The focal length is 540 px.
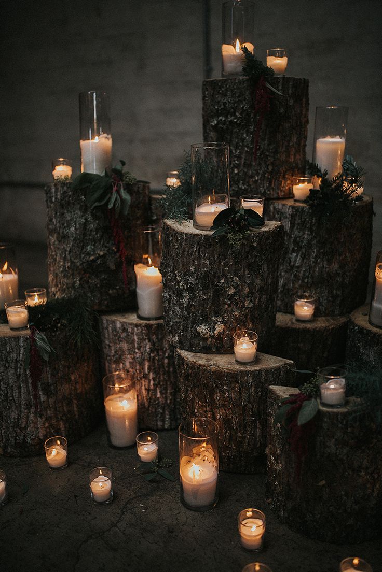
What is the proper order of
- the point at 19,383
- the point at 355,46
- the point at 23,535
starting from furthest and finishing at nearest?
the point at 355,46
the point at 19,383
the point at 23,535

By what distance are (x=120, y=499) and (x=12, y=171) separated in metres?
5.05

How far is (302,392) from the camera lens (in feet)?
7.49

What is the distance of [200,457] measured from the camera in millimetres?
2445

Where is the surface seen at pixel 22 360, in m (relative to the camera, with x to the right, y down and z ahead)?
(-0.88, 0.39, 2.82)

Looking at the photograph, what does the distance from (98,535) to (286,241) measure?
70.8 inches

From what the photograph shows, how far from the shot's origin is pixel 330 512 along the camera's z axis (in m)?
2.26

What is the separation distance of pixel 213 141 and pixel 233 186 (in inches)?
11.4

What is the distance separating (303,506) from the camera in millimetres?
2299

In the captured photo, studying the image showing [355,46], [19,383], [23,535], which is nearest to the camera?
[23,535]

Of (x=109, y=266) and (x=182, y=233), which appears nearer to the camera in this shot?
(x=182, y=233)

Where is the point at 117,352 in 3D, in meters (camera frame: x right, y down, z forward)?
(-0.43, 0.39, 3.12)

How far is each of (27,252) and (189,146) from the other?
2.55 m

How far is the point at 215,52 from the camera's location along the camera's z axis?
485 cm

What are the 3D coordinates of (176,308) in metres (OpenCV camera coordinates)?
(-0.07, 0.11, 2.73)

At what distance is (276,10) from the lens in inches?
172

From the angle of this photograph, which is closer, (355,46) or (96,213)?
(96,213)

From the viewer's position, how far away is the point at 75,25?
18.4ft

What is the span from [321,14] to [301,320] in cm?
260

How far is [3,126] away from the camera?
6504 millimetres

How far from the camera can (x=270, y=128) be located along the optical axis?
305cm

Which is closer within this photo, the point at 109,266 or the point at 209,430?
the point at 209,430

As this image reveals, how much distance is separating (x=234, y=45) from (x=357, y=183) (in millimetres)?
1059
